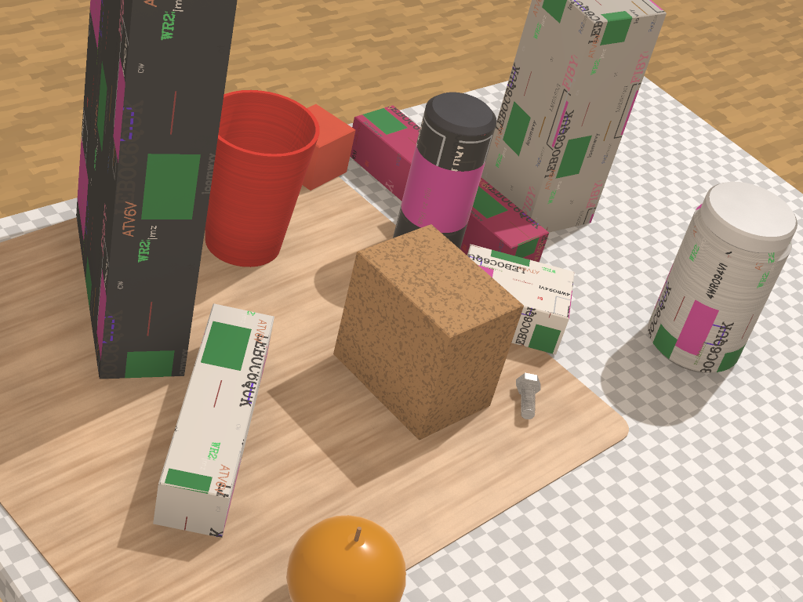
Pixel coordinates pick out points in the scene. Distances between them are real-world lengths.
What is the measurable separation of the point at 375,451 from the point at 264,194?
20.3 centimetres

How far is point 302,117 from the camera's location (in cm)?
103.7

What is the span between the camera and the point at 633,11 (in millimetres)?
1057

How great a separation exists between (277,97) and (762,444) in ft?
1.422

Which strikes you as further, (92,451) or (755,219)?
(755,219)

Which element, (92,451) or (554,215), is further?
(554,215)

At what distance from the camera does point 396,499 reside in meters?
0.915

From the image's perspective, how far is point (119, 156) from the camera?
2.713ft

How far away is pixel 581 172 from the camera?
1141mm

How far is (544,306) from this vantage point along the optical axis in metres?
1.036

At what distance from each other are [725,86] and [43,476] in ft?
8.293

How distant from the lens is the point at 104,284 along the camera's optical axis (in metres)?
0.904

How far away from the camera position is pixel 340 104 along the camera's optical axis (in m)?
2.780

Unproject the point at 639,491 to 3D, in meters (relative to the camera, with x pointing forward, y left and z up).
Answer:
(0.967, -0.162, -0.130)

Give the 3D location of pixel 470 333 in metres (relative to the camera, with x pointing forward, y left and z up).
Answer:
(0.913, -0.045, -0.021)

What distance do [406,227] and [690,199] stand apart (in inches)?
12.02

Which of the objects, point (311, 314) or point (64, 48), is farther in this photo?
point (64, 48)

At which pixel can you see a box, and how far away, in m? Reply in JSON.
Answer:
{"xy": [214, 422], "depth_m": 0.882}
